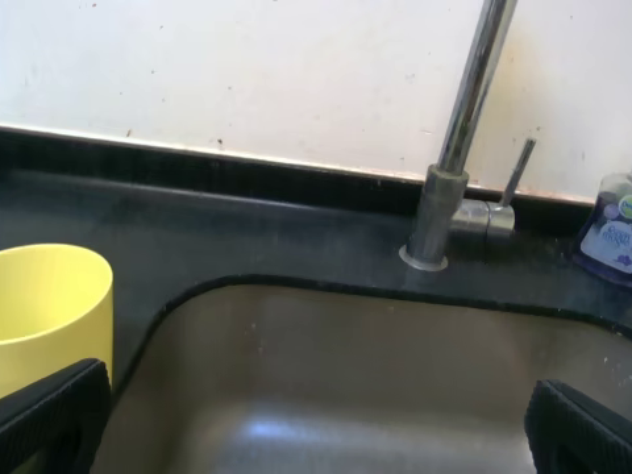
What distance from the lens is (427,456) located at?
414mm

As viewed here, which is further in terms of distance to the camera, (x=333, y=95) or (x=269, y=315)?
(x=333, y=95)

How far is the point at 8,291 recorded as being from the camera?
8.96 inches

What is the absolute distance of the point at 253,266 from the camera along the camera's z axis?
1.225 ft

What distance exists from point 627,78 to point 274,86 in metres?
0.351

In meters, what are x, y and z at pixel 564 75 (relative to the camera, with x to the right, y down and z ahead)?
(0.246, -0.160, 0.425)

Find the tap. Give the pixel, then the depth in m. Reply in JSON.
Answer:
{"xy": [462, 132], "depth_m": 0.350}

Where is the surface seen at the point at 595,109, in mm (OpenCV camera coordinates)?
(288, -131, 440)

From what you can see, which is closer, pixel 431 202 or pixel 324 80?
pixel 431 202

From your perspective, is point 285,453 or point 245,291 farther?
point 285,453

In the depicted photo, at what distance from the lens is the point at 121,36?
1.359 ft

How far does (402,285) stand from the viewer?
37.7cm

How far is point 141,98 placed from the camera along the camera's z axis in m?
0.441

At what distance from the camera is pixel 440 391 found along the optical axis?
0.418 metres

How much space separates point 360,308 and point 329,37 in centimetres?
25.6

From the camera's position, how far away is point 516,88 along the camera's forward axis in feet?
1.416

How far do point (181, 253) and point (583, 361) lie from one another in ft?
1.236

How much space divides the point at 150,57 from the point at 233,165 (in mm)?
130
